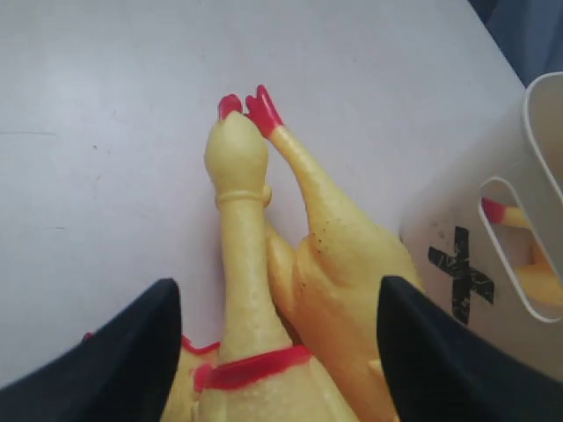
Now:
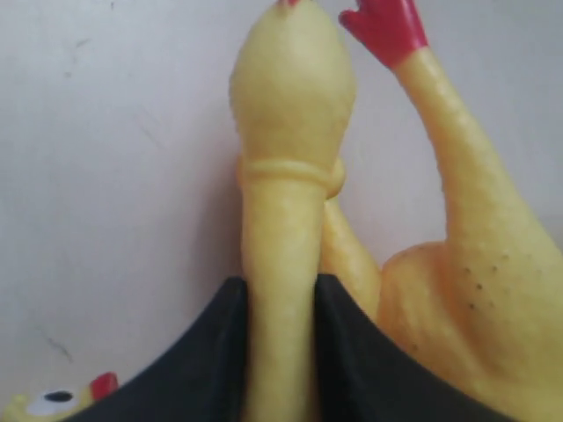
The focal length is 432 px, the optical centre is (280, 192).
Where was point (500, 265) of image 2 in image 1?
[326, 227]
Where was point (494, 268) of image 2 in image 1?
[324, 229]
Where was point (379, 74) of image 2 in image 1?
hidden
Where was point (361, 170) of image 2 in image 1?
[285, 198]
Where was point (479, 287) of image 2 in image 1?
[320, 240]
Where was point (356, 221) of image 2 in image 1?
[287, 230]
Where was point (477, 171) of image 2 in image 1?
[309, 183]
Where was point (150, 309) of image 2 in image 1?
hidden
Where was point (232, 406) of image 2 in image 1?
on the gripper
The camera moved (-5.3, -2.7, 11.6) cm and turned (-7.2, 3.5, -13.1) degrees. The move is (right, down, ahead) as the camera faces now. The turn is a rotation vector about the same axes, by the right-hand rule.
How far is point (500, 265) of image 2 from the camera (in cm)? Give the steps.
In image 1: (326, 227)
Lens distortion: small
With the camera's turn undone = (326, 227) rotated by (7.2, -3.5, 13.1) degrees = (297, 179)
Shift in x = 297 - 500 = -203 px
Pixels from centre = 297 - 280 = 17 px
Depth = (focal length × move right - pixels from centre × move ahead) / shift = (432 × (-5.3) - 17 × 11.6) / (-203) = (-2289.6 - 197.2) / (-203) = -2486.8 / (-203) = 12.3 cm
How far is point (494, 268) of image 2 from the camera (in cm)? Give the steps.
In image 1: (324, 229)
Lens distortion: small
With the camera's turn undone = (324, 229) rotated by (7.2, -3.5, 13.1) degrees = (294, 181)
Shift in x = 294 - 494 = -200 px
Pixels from centre = 294 - 280 = 14 px
Depth = (focal length × move right - pixels from centre × move ahead) / shift = (432 × (-5.3) - 14 × 11.6) / (-200) = (-2289.6 - 162.4) / (-200) = -2452 / (-200) = 12.3 cm
